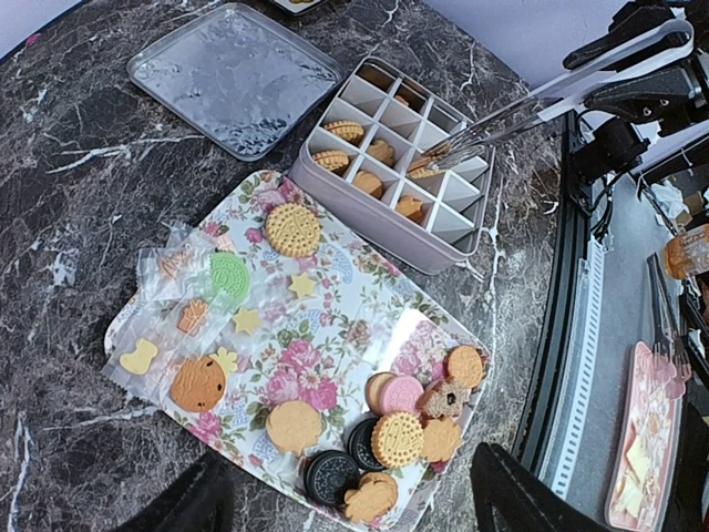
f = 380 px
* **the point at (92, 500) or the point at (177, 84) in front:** The point at (92, 500)
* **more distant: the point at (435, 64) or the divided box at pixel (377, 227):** The point at (435, 64)
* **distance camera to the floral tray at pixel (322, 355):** 305 mm
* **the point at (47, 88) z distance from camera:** 272 mm
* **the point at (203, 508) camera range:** 70 mm
